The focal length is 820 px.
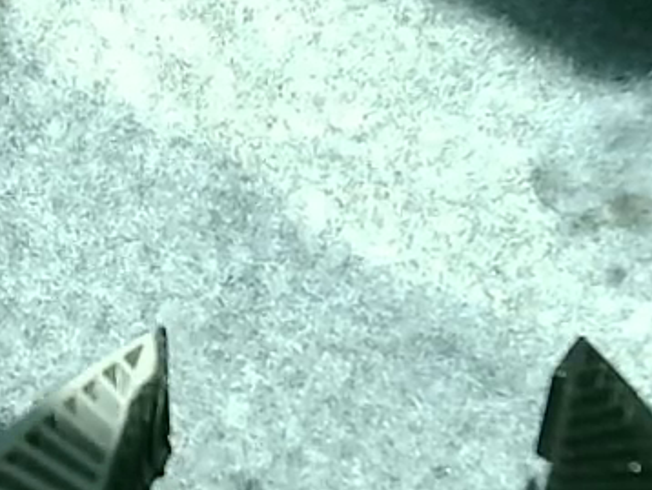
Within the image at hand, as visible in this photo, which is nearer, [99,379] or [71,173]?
[99,379]

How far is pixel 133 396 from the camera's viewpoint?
107 millimetres

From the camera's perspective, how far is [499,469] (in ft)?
0.57

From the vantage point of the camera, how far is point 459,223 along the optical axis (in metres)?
0.18

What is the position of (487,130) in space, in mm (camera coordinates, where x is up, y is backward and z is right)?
(24, -178, 34)

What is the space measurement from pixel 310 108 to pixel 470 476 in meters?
0.09

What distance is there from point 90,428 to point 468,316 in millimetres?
96

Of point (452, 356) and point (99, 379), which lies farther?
point (452, 356)

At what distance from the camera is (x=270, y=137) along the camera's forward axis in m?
0.18

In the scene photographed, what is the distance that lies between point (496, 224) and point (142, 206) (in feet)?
0.25

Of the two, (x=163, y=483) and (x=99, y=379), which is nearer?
(x=99, y=379)

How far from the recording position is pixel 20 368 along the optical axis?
181 millimetres

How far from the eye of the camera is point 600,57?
17.7 cm

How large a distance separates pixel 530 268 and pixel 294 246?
0.05m

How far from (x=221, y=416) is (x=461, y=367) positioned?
0.05 metres

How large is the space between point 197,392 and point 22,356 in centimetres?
4.1

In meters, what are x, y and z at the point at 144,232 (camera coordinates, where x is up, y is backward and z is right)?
(0.003, -0.181, -0.040)

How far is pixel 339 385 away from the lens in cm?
17.6

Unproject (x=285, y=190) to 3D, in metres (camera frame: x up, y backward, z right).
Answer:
(0.012, -0.179, -0.009)

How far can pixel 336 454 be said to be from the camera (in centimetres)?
17.5

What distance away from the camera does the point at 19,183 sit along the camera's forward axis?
0.604 ft
